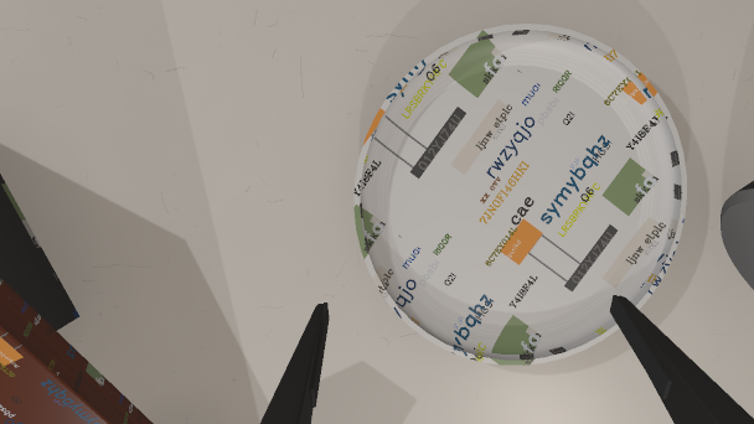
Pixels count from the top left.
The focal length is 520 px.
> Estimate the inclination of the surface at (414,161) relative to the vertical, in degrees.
90 deg
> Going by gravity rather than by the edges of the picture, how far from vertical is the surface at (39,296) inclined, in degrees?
0 deg
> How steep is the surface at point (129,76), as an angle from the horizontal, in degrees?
0 deg
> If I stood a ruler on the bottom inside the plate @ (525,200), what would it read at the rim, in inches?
0.4 inches
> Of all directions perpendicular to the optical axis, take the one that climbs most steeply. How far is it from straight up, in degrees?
83 deg
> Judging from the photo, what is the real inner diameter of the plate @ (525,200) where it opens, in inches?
6.2 inches
